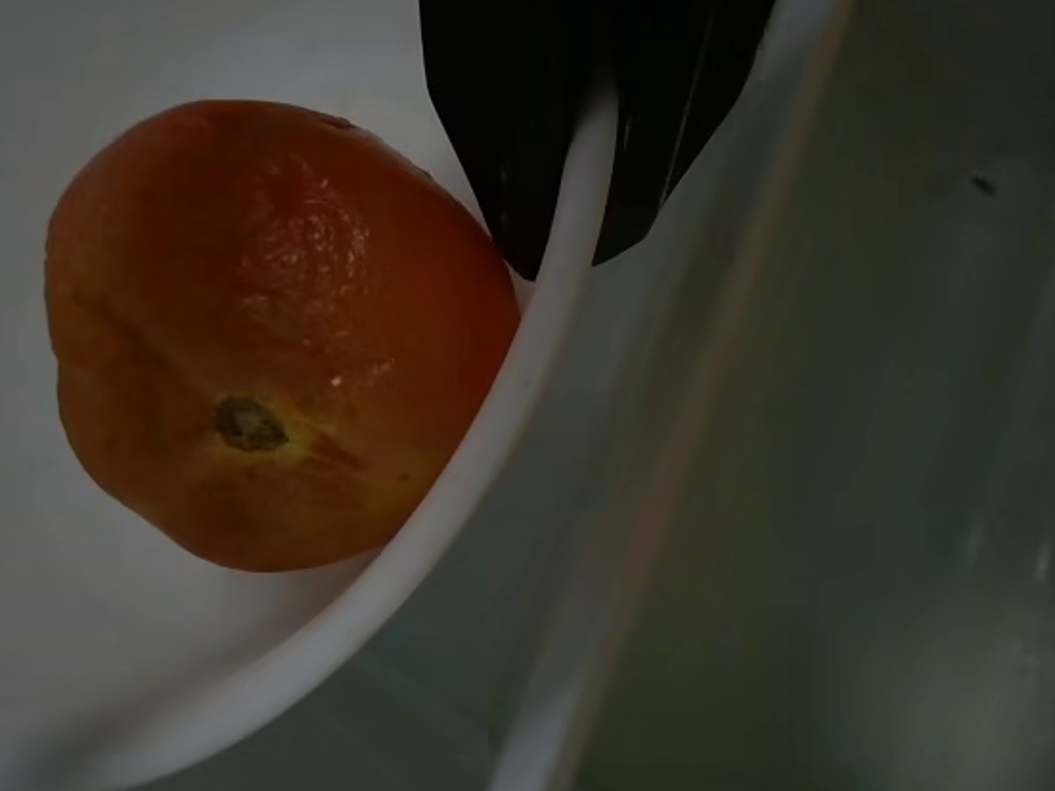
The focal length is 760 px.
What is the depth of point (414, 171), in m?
0.099
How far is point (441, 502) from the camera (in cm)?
7.3
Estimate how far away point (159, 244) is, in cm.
9.1
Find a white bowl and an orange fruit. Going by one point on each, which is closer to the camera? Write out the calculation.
White bowl: at (108, 665), depth ~ 11.4 cm
Orange fruit: at (269, 385), depth ~ 9.0 cm
Depths: 9.0 < 11.4
Closer to the camera: orange fruit
